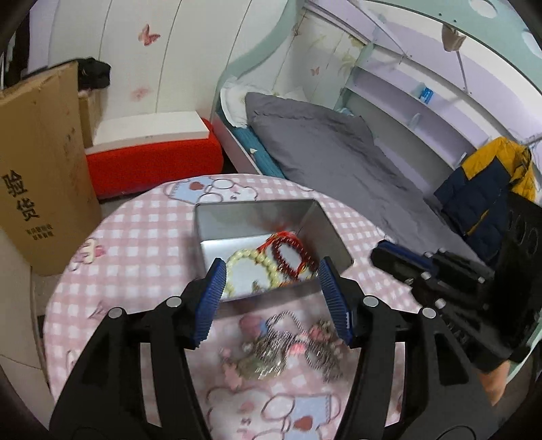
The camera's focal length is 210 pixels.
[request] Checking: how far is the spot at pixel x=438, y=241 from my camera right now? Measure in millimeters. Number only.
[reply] 798
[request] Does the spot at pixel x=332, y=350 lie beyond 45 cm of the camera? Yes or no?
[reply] No
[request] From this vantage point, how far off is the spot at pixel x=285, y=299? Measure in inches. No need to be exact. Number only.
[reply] 8
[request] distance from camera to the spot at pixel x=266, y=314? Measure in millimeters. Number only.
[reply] 200
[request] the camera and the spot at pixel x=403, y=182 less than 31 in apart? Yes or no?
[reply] No
